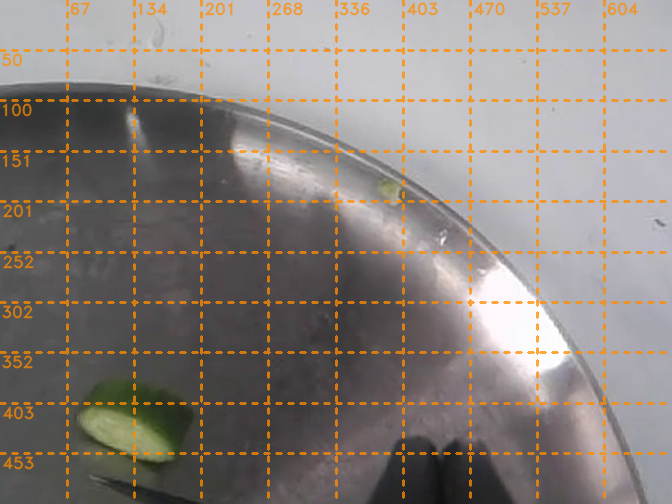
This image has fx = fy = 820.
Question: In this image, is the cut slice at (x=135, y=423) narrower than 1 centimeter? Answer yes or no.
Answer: No.

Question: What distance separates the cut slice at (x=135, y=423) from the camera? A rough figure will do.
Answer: 19 centimeters.

